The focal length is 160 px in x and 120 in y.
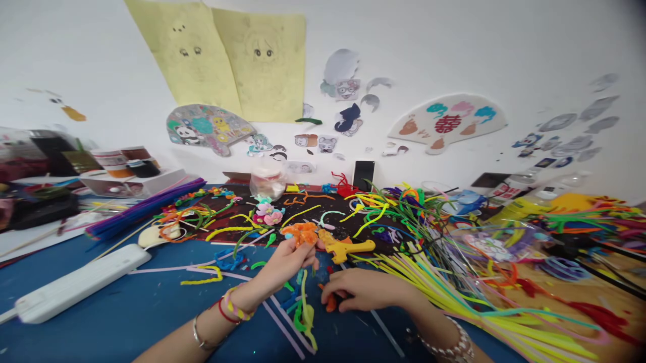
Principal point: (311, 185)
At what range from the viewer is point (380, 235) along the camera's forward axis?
421mm

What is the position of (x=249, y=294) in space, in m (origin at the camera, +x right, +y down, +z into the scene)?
(-0.081, 0.190, 0.209)

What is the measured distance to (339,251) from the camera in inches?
13.84

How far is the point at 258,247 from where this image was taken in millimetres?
384

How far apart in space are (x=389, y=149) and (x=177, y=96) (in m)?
0.729

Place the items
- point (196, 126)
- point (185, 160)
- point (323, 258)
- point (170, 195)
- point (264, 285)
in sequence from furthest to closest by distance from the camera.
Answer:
point (185, 160)
point (196, 126)
point (170, 195)
point (323, 258)
point (264, 285)

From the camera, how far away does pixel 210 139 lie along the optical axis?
0.589 m

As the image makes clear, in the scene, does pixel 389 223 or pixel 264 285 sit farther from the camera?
pixel 389 223

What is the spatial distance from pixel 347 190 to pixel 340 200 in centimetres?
5.8

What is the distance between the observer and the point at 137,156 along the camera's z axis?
1.836 feet

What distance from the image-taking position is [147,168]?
545 mm

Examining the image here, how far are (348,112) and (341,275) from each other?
55.2 cm

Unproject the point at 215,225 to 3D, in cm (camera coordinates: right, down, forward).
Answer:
(-26.7, 14.8, 44.4)

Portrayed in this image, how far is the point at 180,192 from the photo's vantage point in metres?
0.520

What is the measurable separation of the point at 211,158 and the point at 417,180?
32.60 inches

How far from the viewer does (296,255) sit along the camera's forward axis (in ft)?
0.775

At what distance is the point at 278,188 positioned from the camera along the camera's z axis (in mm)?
500

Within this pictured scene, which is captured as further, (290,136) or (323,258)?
(290,136)

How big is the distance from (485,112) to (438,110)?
5.53 inches

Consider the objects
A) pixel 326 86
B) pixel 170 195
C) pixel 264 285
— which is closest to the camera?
pixel 264 285

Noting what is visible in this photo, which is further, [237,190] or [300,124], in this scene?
[237,190]

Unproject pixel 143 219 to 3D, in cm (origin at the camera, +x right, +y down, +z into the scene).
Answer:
(-47.8, 13.0, 45.7)

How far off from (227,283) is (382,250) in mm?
346
